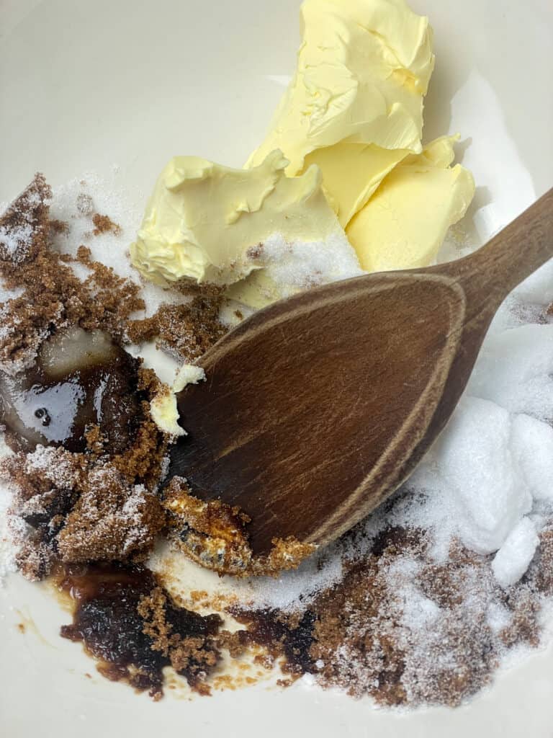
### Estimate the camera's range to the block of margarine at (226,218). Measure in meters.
0.239 m

